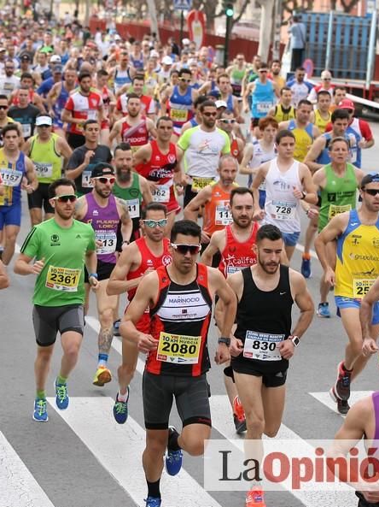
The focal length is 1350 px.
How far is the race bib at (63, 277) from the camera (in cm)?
1051.6
